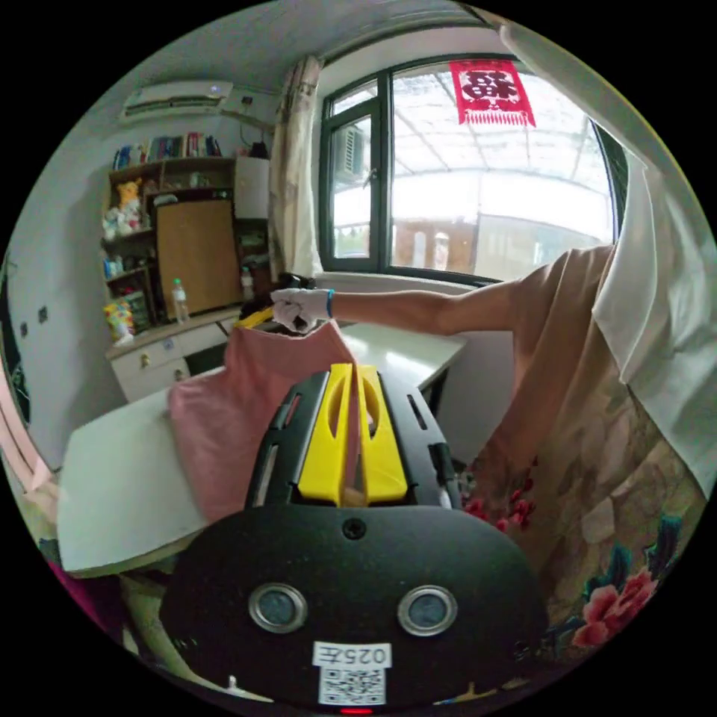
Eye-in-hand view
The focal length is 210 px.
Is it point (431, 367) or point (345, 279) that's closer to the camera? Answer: Point (431, 367).
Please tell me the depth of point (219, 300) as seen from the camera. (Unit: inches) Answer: ~42.3 in.
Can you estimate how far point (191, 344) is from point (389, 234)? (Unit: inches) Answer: ~50.3 in.
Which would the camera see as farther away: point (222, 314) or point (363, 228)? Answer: Point (363, 228).
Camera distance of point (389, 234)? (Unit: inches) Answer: ~42.6 in.
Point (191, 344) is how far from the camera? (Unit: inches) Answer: ~35.7 in.
